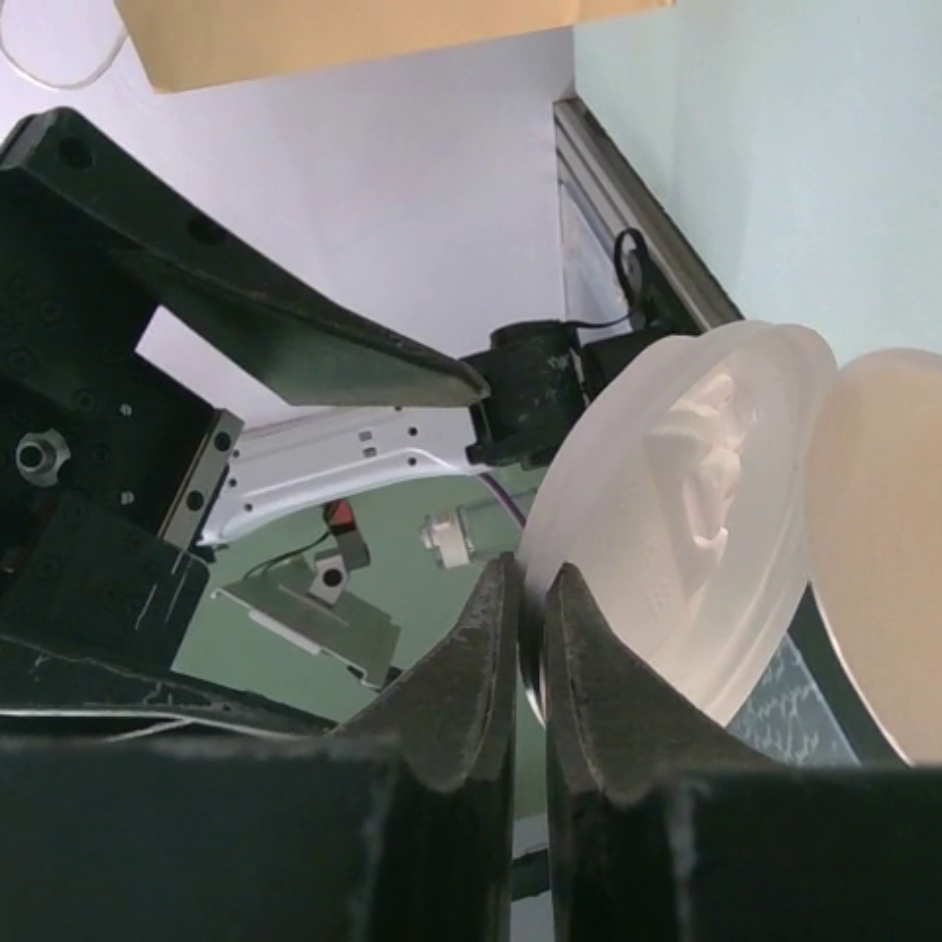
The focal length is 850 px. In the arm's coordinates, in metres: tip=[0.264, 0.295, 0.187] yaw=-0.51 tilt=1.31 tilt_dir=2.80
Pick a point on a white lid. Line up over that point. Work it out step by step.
White lid: at (672, 491)
Spot straight below the gripper: (623, 545)
Offset right in the picture ≈ -0.008 m (measured parallel to the ground, though from here the point appears right of the landing spot)
Offset up in the picture ≈ 0.000 m
Picture right, in the arm's axes = (cos(yaw), sin(yaw)) = (cos(-0.51), sin(-0.51)) = (0.873, -0.488)
Picture up, in the arm's axes = (-sin(yaw), cos(yaw)) = (0.488, 0.873)
Move = offset right × picture right + offset up × picture up = -0.008 × (0.873, -0.488) + 0.000 × (0.488, 0.873) = (-0.007, 0.004) m
Target = tip + move = (0.264, 0.295) + (-0.007, 0.004) = (0.257, 0.299) m
Distance to move = √((-0.007)² + 0.004²) = 0.008 m
Lined up before moving (within 0.02 m)? 0.008 < 0.02, so yes
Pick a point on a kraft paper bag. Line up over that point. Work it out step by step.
Kraft paper bag: at (209, 40)
Spot straight below the gripper: (623, 545)
Offset right in the picture ≈ -0.332 m
Offset up in the picture ≈ -0.099 m (measured parallel to the ground, though from here the point appears above the landing spot)
Picture right, in the arm's axes = (cos(yaw), sin(yaw)) = (cos(-0.51), sin(-0.51)) = (0.873, -0.488)
Picture up, in the arm's axes = (-sin(yaw), cos(yaw)) = (0.488, 0.873)
Move = offset right × picture right + offset up × picture up = -0.332 × (0.873, -0.488) + (-0.099) × (0.488, 0.873) = (-0.338, 0.076) m
Target = tip + move = (0.264, 0.295) + (-0.338, 0.076) = (-0.074, 0.371) m
Distance to move = √((-0.338)² + 0.076²) = 0.346 m
Lined up before moving (within 0.02 m)? 0.346 ≥ 0.02, so no
